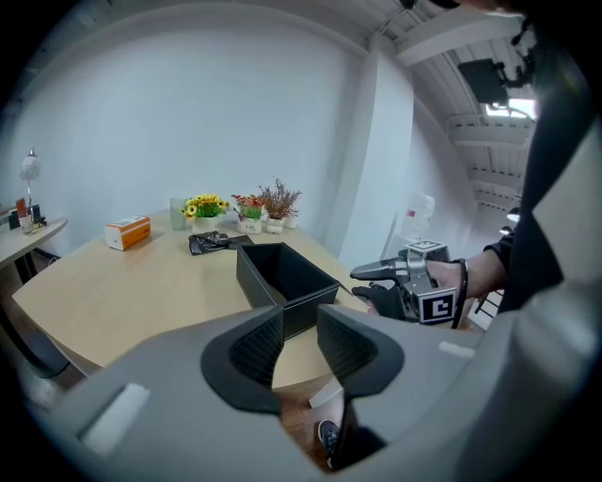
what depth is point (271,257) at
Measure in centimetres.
36.7 cm.
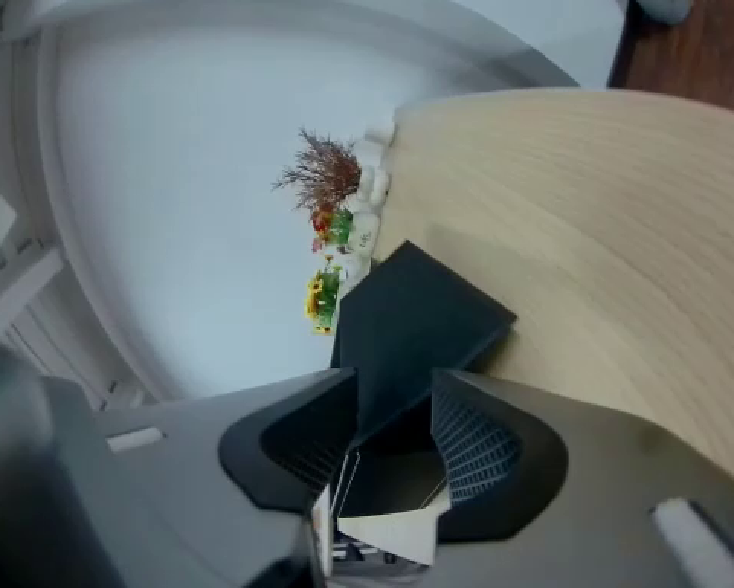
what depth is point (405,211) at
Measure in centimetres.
40.7 cm.
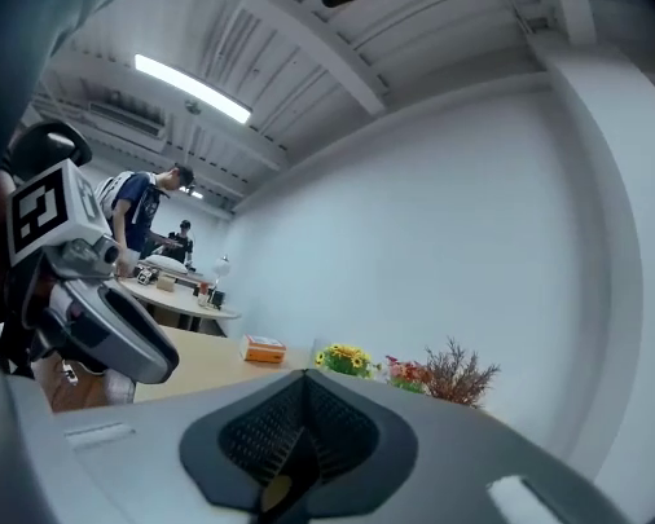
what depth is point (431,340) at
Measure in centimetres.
83.9 cm.
